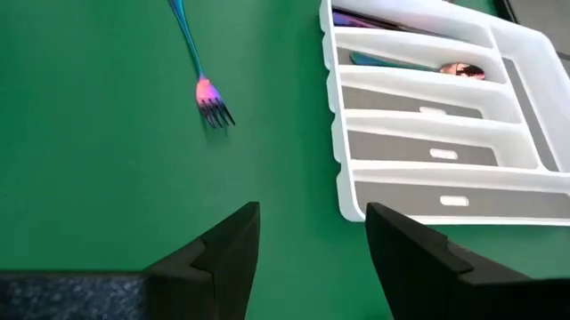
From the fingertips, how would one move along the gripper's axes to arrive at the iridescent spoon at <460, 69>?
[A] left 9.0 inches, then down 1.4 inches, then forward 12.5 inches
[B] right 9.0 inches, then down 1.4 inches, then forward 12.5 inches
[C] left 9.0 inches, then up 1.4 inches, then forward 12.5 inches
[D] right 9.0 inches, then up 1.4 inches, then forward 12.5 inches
[D] right 9.0 inches, then up 1.4 inches, then forward 12.5 inches
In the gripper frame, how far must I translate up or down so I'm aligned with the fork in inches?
up 0.3 inches
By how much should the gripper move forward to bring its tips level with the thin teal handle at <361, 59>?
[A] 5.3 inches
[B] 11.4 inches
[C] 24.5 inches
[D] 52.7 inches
[B] 11.4 inches
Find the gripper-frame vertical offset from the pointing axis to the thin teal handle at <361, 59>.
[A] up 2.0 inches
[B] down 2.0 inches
[A] up 2.0 inches
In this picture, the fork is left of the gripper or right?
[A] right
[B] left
[B] left
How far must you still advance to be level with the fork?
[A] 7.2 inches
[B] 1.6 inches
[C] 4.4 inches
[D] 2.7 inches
[A] 7.2 inches
